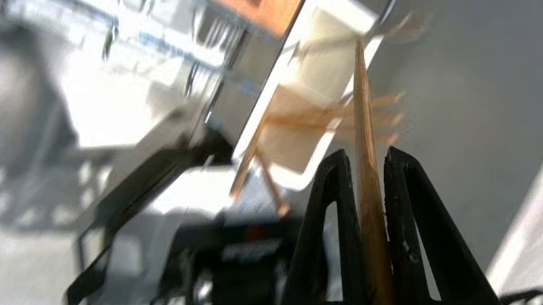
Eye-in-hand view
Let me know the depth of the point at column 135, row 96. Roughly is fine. About 92 cm
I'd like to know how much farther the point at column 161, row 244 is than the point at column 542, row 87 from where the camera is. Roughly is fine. About 49 cm
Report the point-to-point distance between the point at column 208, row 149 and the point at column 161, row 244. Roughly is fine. About 20 cm
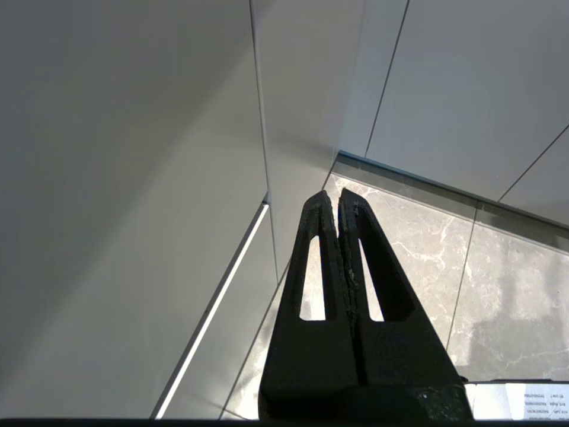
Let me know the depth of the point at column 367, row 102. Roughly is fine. About 77 cm
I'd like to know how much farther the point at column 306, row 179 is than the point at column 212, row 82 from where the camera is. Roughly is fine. About 41 cm
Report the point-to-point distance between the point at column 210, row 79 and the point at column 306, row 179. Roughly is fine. About 42 cm
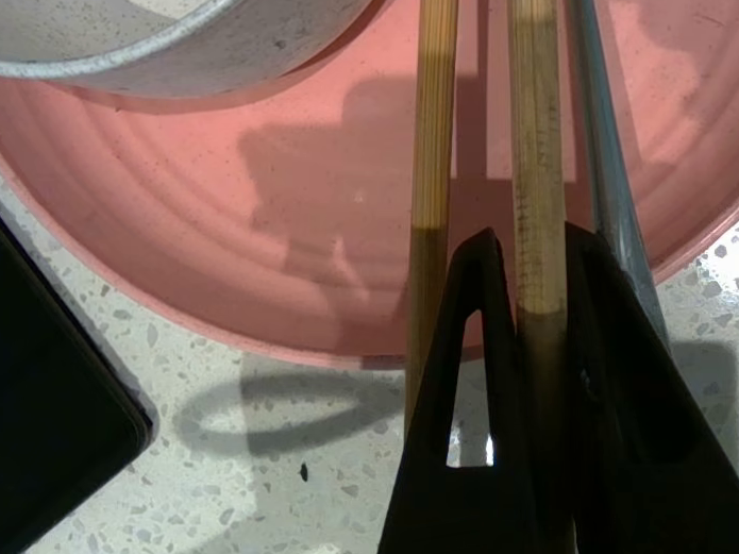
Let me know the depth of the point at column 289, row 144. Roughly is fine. About 17 cm
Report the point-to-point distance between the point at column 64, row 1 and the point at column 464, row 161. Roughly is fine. About 10 cm
